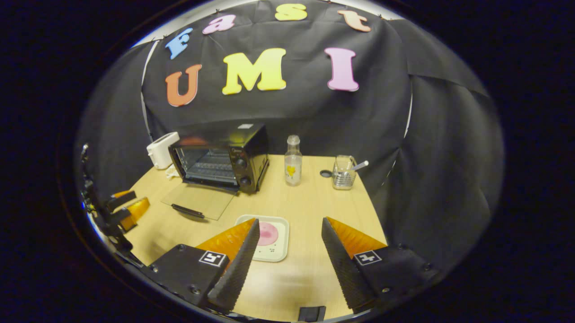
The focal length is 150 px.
1. Which is further off, pixel (191,207) or pixel (210,77)?
pixel (210,77)
2. which one closer to camera, pixel (186,176) or pixel (410,153)?
pixel (186,176)
3. If you stretched a string from pixel (210,115) straight to pixel (210,77), how long would it be, in metres?
approximately 0.276 meters
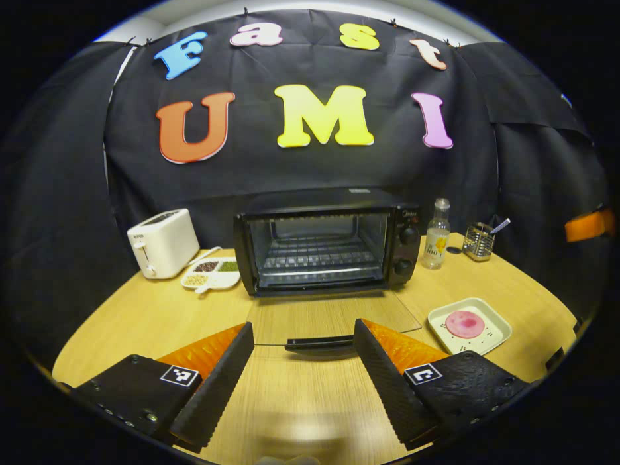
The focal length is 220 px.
4. Which is further off, pixel (354,248) or pixel (236,154)?
pixel (236,154)
5. which one closer to camera, pixel (283,229) or pixel (350,318)?
pixel (350,318)
6. If you stretched a string from pixel (287,178) straight to pixel (350,318), how long would it be, in metres?
approximately 0.569 meters
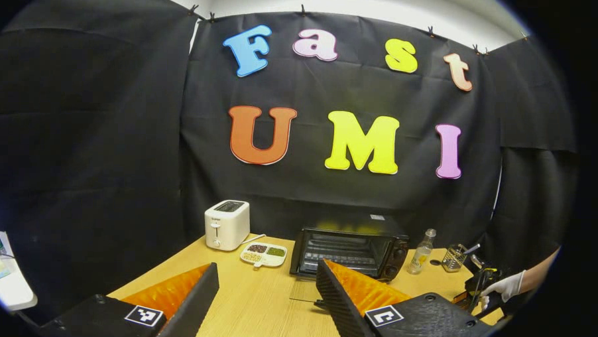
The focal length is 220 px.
7. Which is further off, pixel (423,257) or pixel (183,233)?
pixel (183,233)
8. which one closer to camera, pixel (172,71) or pixel (134,158)?
pixel (134,158)
9. If you stretched a string from pixel (423,257) straight to pixel (299,278), how long would it be, in metres?
approximately 0.449 meters
